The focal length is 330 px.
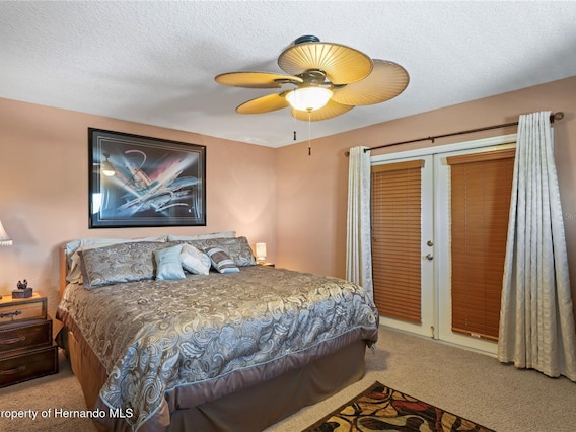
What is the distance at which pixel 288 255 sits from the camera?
514 centimetres

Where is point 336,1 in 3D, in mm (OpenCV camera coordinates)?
(256, -1150, 1790)

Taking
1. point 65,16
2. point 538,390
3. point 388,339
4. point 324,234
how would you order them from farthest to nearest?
1. point 324,234
2. point 388,339
3. point 538,390
4. point 65,16

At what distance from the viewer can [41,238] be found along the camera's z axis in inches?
124

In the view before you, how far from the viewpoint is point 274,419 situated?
83.4 inches

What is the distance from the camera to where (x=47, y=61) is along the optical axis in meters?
2.34

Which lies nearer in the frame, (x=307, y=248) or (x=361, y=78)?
(x=361, y=78)

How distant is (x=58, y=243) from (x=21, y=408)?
153 cm

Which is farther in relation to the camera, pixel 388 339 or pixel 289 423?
pixel 388 339

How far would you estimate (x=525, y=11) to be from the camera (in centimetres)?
192

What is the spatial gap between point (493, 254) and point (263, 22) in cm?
286

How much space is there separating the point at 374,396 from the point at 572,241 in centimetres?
203

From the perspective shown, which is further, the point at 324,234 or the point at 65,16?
the point at 324,234

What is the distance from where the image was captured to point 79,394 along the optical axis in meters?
2.40

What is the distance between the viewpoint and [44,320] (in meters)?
2.71

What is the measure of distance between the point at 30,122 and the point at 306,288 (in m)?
3.04

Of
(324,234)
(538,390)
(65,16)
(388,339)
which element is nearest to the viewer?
(65,16)

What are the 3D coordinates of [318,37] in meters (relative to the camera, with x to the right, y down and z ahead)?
(0.20, -1.15, 2.14)

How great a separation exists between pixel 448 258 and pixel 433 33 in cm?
223

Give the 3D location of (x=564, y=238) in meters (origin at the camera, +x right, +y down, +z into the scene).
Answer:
(2.21, 0.18, 2.73)

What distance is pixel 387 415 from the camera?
87.8 inches

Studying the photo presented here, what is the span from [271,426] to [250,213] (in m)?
3.21

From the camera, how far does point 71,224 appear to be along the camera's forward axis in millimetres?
3333
